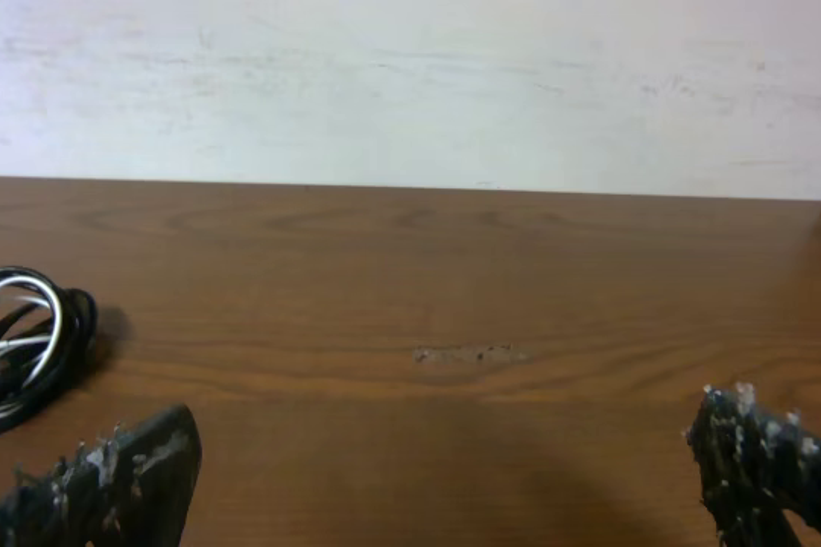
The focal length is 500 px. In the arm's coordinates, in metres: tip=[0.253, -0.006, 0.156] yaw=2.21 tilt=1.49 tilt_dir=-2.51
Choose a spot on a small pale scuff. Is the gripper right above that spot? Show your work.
Small pale scuff: pixel (472, 354)
Going straight down, the gripper lands: below the image
Gap right in the image ≈ 0.035 m
Gap up in the image ≈ 0.222 m
Image right, in the arm's axes = (cos(yaw), sin(yaw)) = (cos(2.21), sin(2.21)) = (-0.597, 0.803)
Image up, in the arm's axes = (-sin(yaw), cos(yaw)) = (-0.803, -0.597)
Move = gap right × image right + gap up × image up = 0.035 × (-0.597, 0.803) + 0.222 × (-0.803, -0.597) = (-0.199, -0.104) m
Target = tip + move = (0.253, -0.006) + (-0.199, -0.104) = (0.054, -0.110) m
Distance to move = √((-0.199)² + (-0.104)²) = 0.225 m
Lined up (within 0.02 m)? 0.225 ≥ 0.02, so no
